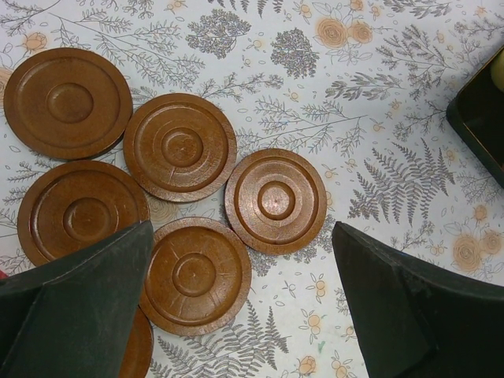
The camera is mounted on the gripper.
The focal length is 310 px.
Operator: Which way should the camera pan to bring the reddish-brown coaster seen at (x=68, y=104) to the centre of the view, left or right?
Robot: left
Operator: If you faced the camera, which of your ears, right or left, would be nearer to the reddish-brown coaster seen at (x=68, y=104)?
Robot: right
